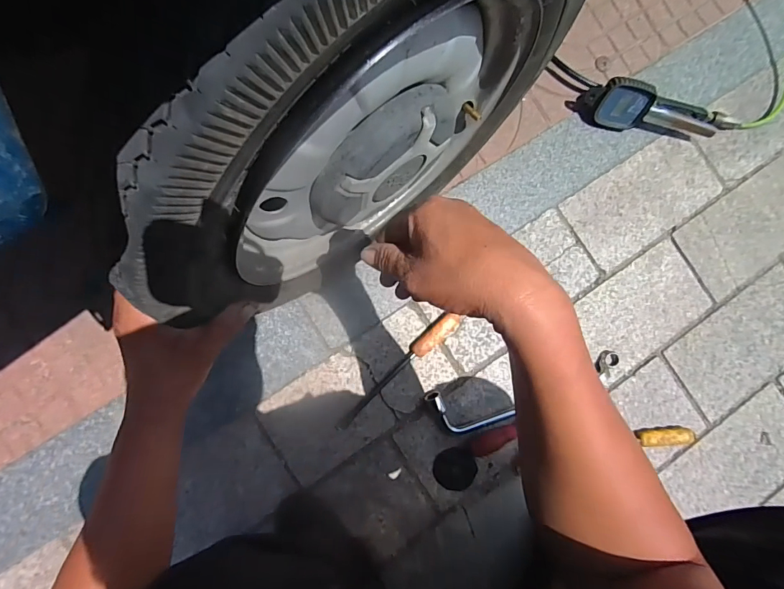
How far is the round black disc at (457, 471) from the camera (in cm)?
65.3
